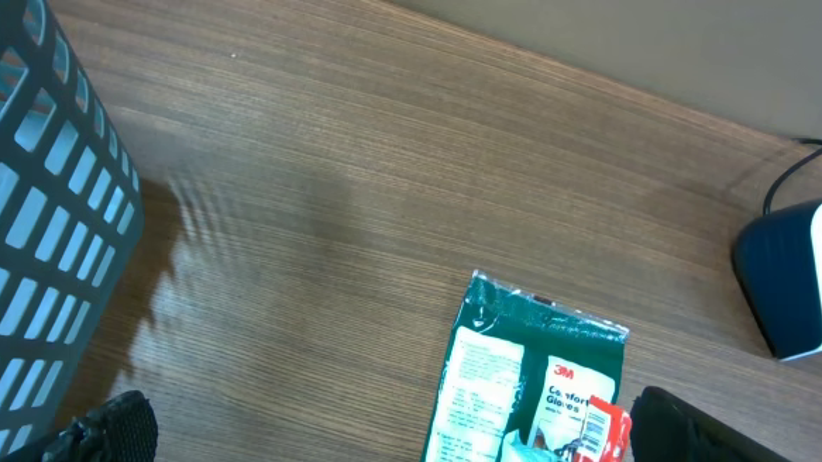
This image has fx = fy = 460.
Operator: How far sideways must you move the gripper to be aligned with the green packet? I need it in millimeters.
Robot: Right 104 millimeters.
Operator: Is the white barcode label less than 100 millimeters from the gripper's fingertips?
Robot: No.
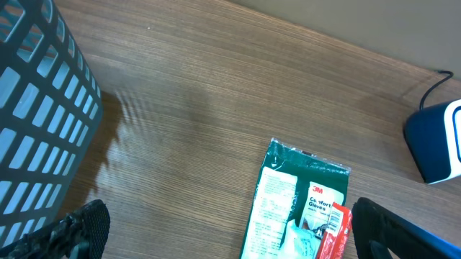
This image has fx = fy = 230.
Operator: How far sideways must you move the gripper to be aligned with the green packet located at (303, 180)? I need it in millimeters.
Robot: Right 107 millimeters.
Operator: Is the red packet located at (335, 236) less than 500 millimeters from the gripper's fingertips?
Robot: Yes.
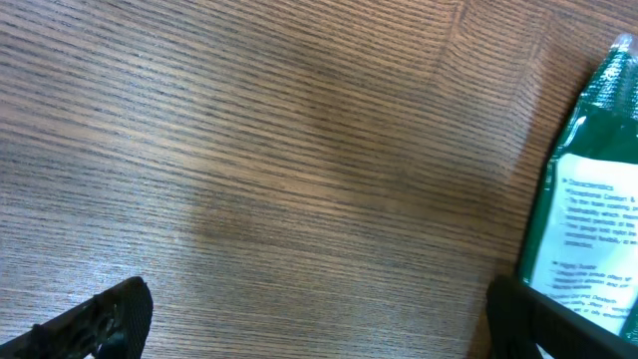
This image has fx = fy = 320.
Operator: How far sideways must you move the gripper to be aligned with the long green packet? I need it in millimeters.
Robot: Right 114 millimeters.
